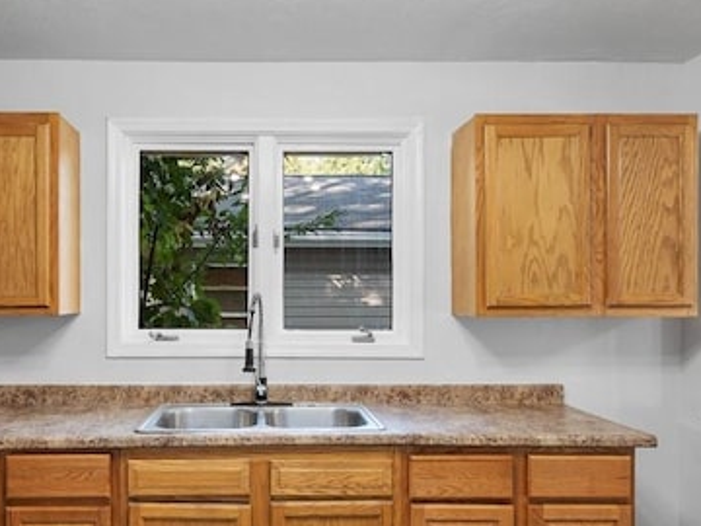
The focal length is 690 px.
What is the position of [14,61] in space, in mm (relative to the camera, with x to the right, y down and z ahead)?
(-1385, -830, 2751)

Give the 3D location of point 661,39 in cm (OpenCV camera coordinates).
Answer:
(117, -84, 285)

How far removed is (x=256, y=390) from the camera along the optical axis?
271cm

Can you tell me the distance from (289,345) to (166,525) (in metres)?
0.96

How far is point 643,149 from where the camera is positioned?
2675mm

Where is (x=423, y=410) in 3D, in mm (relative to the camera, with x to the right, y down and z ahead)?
(276, 574, 2690)

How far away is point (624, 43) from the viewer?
9.44 ft

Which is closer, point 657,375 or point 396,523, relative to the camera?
point 396,523

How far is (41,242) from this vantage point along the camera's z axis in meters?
2.41

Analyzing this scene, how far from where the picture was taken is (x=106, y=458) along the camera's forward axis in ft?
6.85

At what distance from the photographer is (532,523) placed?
2.25 m

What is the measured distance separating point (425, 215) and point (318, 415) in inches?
37.1

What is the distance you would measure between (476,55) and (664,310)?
48.4 inches

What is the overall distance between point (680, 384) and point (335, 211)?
63.1 inches

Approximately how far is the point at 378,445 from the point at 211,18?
1.58 metres

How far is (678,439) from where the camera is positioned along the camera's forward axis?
9.93 ft

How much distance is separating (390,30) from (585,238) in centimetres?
104

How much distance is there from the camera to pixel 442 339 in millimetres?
2919

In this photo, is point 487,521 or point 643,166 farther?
point 643,166

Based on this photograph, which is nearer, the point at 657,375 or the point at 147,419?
the point at 147,419

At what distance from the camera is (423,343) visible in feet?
9.53
